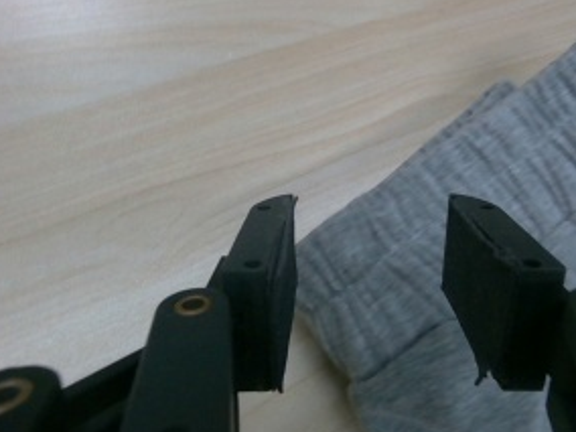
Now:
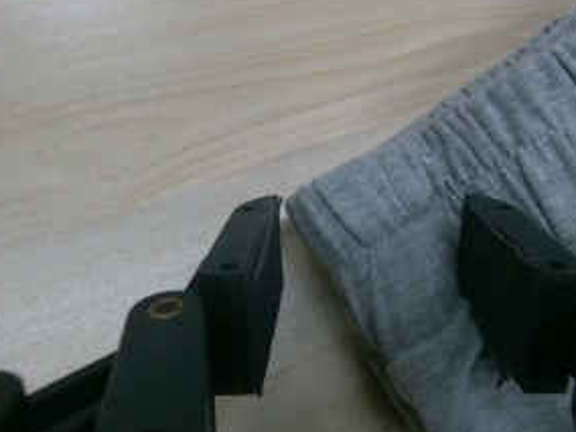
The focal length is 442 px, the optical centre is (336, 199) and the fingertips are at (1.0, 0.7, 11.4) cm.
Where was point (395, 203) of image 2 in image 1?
[381, 235]
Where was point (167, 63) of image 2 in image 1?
[186, 151]
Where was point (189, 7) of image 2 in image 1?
[199, 101]
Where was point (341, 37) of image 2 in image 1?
[322, 113]
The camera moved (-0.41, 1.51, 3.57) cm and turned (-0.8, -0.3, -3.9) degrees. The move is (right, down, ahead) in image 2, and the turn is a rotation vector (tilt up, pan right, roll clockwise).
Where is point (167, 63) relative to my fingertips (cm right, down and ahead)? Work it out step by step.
Same point in image 1: (186, 151)
Lens distortion: small
With the camera's turn undone = (186, 151) rotated by (0.8, 0.3, 3.9) degrees = (192, 135)
Disparity in y = 135 − 63 = 72 px
Pixels from centre = 135 − 199 = -64 px
Depth = (focal length × move down − pixels from centre × move ahead) / disparity = (442 × 1.51 − (-64) × 3.57) / 72 = (667.42 − (-228.48)) / 72 = 895.9 / 72 = 12.4 cm
Right of the camera = (x − centre x) × depth / focal length = (167 − 336) × 12.4 / 442 = -4.7 cm
Down from the camera = (y − centre y) × depth / focal length = (63 − 199) × 12.4 / 442 = -3.8 cm
From the fingertips = (right, down, depth) − fingertips = (-4.7, -3.8, 12.4) − (1.0, 0.7, 11.4) = (-5.7, -4.5, 1.0) cm
Between the fingers? no
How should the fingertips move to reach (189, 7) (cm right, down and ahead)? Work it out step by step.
Same point in image 1: (199, 101)
Lens distortion: small
With the camera's turn undone = (199, 101) rotated by (0.8, 0.3, 3.9) degrees = (208, 86)
Disparity in y = 86 − 7 = 79 px
Pixels from centre = 86 − 199 = -113 px
Depth = (focal length × move down − pixels from centre × move ahead) / disparity = (442 × 1.51 − (-113) × 3.57) / 79 = (667.42 − (-403.41)) / 79 = 1070.83 / 79 = 13.6 cm
Right of the camera = (x − centre x) × depth / focal length = (189 − 336) × 13.6 / 442 = -4.5 cm
Down from the camera = (y − centre y) × depth / focal length = (7 − 199) × 13.6 / 442 = -5.9 cm
From the fingertips = (right, down, depth) − fingertips = (-4.5, -5.9, 13.6) − (1.0, 0.7, 11.4) = (-5.5, -6.6, 2.2) cm
Between the fingers? no
